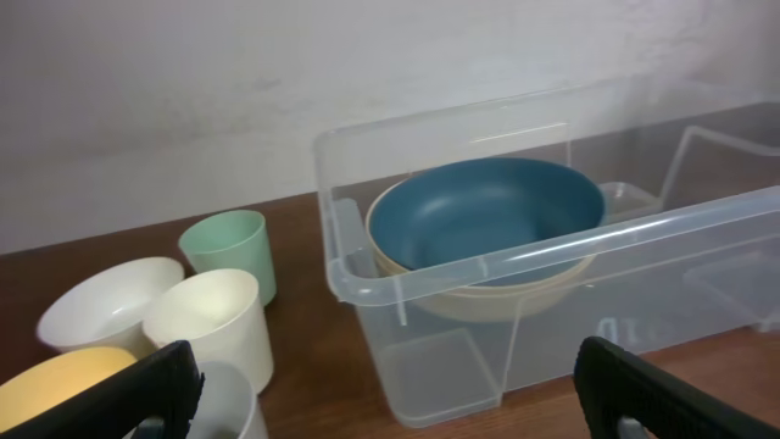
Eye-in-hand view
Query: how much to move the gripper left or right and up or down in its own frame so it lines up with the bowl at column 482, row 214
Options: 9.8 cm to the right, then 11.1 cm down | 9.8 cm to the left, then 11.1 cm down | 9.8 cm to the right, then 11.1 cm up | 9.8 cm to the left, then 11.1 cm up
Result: 9.8 cm to the right, then 11.1 cm down
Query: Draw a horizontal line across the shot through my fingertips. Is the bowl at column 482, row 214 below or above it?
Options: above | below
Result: above
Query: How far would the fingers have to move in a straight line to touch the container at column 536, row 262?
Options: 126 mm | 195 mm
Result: 126 mm
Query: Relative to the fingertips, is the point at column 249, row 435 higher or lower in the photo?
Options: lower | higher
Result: lower
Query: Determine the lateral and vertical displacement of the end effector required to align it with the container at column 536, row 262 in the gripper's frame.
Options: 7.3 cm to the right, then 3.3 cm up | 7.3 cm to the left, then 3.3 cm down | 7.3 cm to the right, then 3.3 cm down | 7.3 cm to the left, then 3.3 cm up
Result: 7.3 cm to the right, then 3.3 cm down
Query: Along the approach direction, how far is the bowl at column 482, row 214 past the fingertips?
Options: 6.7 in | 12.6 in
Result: 12.6 in
